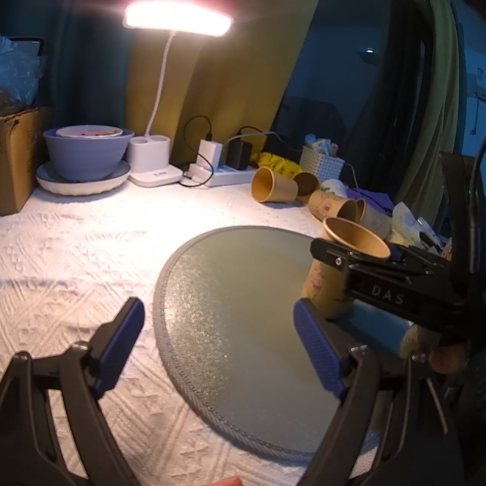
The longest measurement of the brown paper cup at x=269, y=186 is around 9.4cm.
